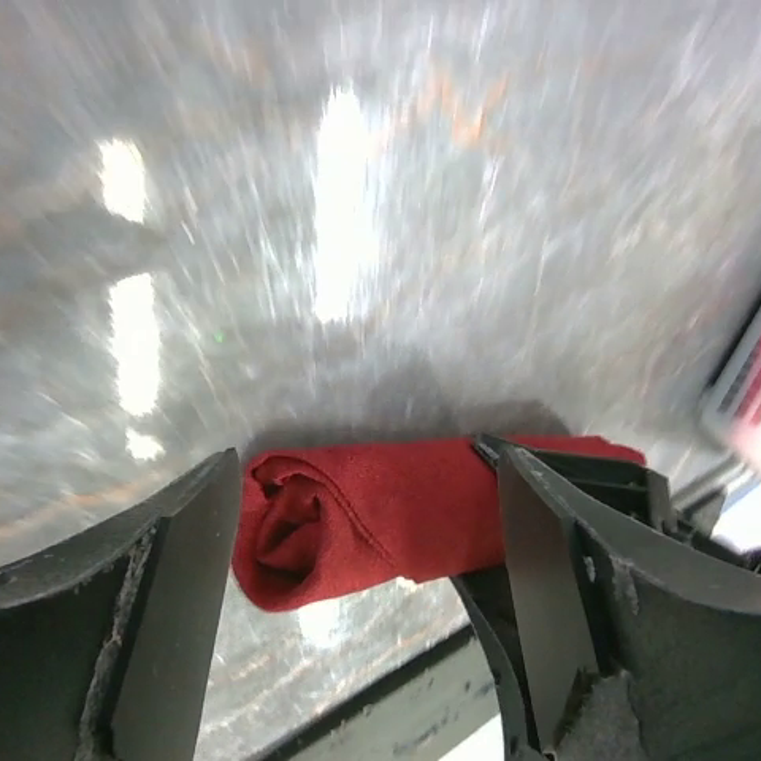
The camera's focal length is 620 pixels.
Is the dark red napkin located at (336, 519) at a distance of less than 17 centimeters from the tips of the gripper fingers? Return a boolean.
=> True
